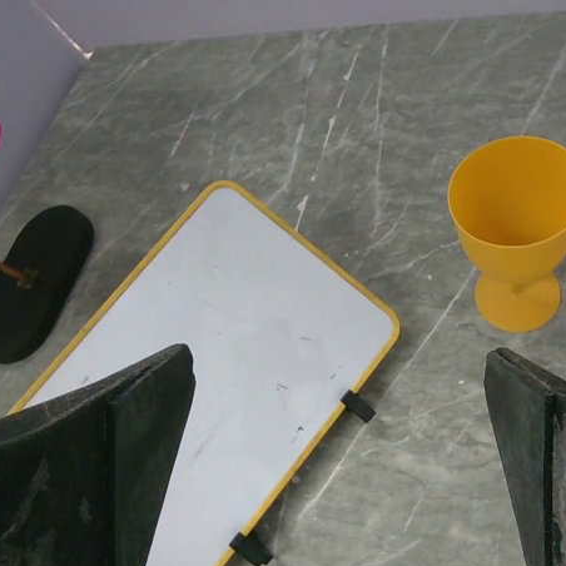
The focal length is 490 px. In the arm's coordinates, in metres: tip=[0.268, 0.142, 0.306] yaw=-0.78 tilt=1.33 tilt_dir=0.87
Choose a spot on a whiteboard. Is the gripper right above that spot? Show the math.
Whiteboard: at (282, 332)
Where the gripper would land: (463, 463)
Error right in the picture ≈ -0.136 m
Error up in the picture ≈ 0.105 m
Picture right, in the arm's axes = (cos(yaw), sin(yaw)) = (cos(-0.78), sin(-0.78)) = (0.711, -0.703)
Picture up, in the arm's axes = (-sin(yaw), cos(yaw)) = (0.703, 0.711)
Move = error right × picture right + error up × picture up = -0.136 × (0.711, -0.703) + 0.105 × (0.703, 0.711) = (-0.023, 0.170) m
New position = tip + move = (0.268, 0.142) + (-0.023, 0.170) = (0.245, 0.312) m
Length of the move = √((-0.023)² + 0.170²) = 0.172 m
Lined up (within 0.02 m)? 0.172 ≥ 0.02, so no
